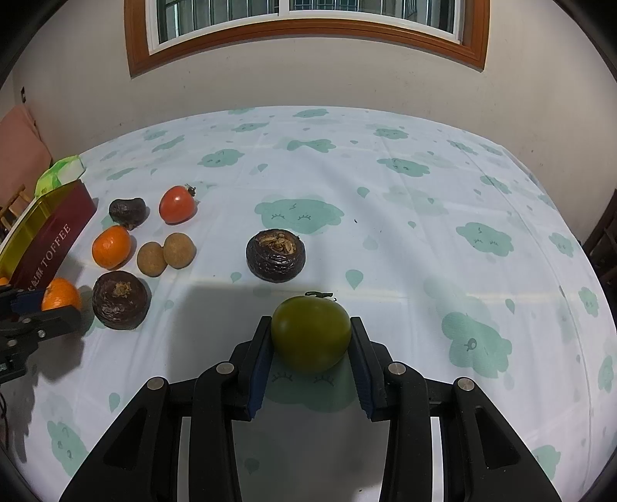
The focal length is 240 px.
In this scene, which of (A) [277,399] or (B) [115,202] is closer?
(A) [277,399]

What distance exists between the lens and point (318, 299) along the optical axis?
0.353 ft

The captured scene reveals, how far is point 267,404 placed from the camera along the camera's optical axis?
10.2 cm

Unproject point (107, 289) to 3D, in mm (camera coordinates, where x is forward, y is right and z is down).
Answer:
(110, -129, 18)

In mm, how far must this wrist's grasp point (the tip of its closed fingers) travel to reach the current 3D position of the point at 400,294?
61

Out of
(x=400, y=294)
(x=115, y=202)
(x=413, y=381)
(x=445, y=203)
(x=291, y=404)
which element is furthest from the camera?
(x=445, y=203)

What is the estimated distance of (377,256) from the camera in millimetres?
163

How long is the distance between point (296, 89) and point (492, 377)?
0.97 metres

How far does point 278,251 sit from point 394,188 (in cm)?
14.7

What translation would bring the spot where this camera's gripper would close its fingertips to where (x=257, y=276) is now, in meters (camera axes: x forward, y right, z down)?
(0.023, -0.035, -0.027)

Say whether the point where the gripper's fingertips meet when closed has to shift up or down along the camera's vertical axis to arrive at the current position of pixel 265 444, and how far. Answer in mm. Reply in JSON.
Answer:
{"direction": "down", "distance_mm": 50}

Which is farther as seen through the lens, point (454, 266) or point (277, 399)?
point (454, 266)

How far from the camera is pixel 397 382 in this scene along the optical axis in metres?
0.07

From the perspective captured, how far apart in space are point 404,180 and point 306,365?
8.54 inches

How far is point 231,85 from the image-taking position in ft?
2.37

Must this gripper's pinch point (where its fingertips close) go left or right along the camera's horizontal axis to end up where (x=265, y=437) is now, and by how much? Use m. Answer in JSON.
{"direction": "left", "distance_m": 0.022}

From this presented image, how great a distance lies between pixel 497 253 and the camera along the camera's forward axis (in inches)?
6.58

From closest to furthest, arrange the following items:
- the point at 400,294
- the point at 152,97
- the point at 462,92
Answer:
1. the point at 400,294
2. the point at 462,92
3. the point at 152,97

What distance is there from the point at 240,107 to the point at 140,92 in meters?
0.58

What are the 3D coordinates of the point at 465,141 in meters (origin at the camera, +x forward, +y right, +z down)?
(0.357, 0.315, -0.243)

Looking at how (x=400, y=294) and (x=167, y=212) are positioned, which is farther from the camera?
(x=167, y=212)

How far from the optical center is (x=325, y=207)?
0.646 ft

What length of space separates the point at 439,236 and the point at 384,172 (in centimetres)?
10.4

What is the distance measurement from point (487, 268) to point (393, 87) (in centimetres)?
83.4

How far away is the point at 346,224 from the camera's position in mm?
184

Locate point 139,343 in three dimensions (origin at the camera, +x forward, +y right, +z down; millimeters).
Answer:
(117, -108, 52)

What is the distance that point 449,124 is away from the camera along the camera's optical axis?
2.324 ft
